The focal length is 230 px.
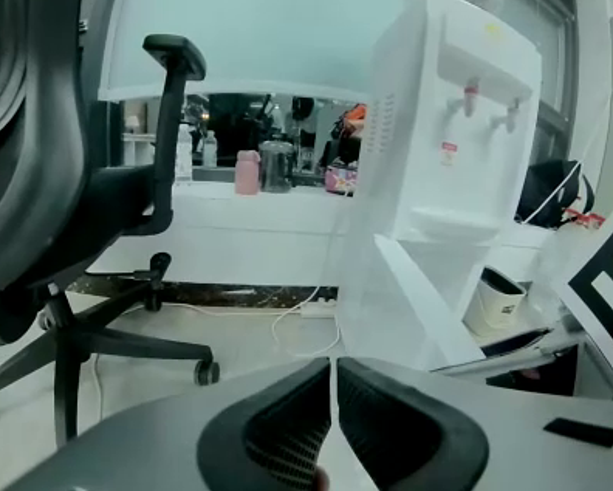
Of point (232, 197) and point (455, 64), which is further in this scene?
point (232, 197)

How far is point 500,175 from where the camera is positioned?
379 millimetres

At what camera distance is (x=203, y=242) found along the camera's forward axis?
690mm

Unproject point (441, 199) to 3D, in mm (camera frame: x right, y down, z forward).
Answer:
(253, -88, 393)

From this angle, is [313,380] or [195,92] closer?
[313,380]

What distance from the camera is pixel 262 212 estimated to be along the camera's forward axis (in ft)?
2.22

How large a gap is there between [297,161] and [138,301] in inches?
33.30

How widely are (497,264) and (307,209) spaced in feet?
2.86

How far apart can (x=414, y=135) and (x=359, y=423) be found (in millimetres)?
371

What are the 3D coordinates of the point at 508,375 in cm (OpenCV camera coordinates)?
(12.1, 8.1, 10.2)

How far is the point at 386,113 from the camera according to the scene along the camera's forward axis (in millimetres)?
418

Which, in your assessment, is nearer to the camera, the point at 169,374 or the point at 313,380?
the point at 313,380

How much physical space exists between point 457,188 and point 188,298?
2.745 ft

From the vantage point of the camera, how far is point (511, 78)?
0.908 feet

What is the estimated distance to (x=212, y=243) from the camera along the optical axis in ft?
2.28

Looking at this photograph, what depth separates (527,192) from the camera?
90.3cm

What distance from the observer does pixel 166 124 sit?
347mm

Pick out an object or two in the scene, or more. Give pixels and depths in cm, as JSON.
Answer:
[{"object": "dispenser", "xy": [452, 143], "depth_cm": 35.5}]
